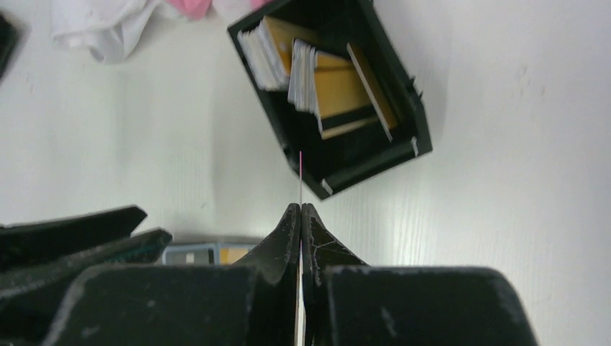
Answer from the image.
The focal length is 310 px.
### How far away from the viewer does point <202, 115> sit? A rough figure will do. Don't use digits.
Thirty-seven centimetres.

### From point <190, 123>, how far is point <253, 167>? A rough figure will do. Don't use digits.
Ten centimetres.

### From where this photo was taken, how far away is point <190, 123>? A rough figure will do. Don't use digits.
Thirty-eight centimetres.

